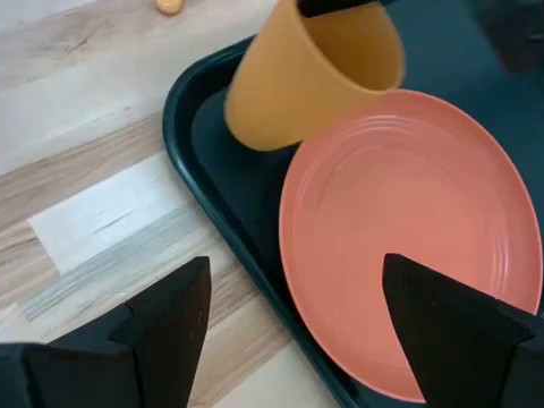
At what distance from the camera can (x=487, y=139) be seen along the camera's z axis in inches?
13.43

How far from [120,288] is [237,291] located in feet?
0.27

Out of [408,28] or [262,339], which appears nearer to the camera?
[262,339]

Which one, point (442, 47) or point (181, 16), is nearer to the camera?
point (181, 16)

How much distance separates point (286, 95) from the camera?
0.21 meters

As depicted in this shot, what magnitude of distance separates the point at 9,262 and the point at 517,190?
0.42 metres

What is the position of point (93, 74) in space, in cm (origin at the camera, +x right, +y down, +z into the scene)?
(-13.6, -9.9, 27.5)

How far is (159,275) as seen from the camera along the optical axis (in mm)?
261

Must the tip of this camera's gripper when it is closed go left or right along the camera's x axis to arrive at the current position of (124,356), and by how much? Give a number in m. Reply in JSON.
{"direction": "left", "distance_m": 0.030}

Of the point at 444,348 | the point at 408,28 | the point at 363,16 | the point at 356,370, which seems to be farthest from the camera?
the point at 408,28

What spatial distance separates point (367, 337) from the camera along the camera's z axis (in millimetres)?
297

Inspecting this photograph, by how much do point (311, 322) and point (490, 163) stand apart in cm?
23.1

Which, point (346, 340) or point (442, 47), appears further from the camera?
point (442, 47)

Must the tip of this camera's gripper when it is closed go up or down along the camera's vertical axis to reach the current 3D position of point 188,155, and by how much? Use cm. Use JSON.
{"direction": "up", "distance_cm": 5.7}

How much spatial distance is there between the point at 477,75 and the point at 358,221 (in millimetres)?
248

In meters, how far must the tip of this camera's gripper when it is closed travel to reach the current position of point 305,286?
0.17

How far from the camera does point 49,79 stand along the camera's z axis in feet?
0.86

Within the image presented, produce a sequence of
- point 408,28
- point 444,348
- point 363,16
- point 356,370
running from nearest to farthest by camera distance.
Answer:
point 444,348, point 363,16, point 356,370, point 408,28

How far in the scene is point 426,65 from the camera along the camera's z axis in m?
0.40

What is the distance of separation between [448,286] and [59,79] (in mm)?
291

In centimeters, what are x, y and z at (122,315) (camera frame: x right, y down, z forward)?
(-2.8, 2.1, 6.8)

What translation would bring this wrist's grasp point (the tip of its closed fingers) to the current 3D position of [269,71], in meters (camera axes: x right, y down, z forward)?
(-0.009, -0.094, 0.095)

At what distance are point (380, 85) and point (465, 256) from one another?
21.6cm

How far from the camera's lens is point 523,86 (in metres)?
0.44

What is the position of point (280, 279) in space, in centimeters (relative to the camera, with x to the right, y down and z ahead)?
(0.6, 5.8, 28.2)

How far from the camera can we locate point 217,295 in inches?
10.71

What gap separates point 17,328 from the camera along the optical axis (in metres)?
0.23
